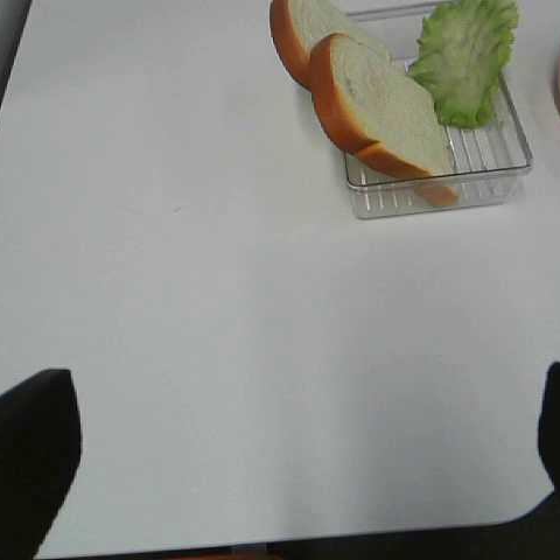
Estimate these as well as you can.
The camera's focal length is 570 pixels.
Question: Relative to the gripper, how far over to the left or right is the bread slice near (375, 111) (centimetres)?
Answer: 4.9 to the right

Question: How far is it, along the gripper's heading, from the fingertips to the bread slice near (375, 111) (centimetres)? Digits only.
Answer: 29.8

